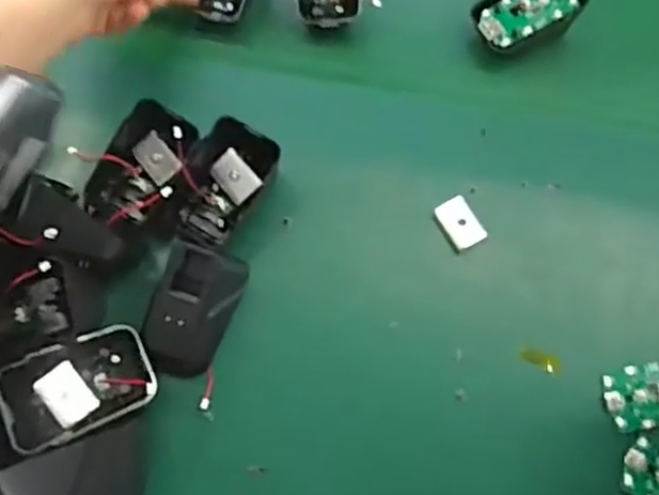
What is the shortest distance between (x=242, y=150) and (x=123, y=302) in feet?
0.356

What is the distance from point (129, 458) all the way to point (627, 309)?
0.921 ft

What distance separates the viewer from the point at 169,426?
38.5 cm

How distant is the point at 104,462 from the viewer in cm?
35.8

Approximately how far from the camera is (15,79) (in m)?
0.284

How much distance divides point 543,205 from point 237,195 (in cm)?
18.2

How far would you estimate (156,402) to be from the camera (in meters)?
0.381

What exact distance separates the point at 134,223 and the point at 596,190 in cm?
27.6

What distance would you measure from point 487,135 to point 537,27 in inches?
3.16

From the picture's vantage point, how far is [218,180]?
41.0cm

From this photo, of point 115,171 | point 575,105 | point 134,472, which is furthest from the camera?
point 575,105

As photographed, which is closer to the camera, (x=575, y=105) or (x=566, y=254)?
(x=566, y=254)

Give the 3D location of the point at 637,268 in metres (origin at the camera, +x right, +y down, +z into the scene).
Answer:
(0.180, 0.011, 0.413)

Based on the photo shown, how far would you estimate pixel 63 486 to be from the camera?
0.348m

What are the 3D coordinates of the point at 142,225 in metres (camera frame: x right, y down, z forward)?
(-0.106, -0.014, 0.408)

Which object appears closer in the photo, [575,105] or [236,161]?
[236,161]

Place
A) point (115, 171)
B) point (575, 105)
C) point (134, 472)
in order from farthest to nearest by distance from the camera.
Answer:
point (575, 105), point (115, 171), point (134, 472)

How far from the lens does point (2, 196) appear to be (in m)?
0.287

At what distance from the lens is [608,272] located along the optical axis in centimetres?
41.4

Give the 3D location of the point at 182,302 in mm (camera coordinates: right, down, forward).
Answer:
(-77, 27, 379)

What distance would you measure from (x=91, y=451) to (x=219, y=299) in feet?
0.307

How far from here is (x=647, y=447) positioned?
1.254 ft

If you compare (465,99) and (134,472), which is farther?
(465,99)
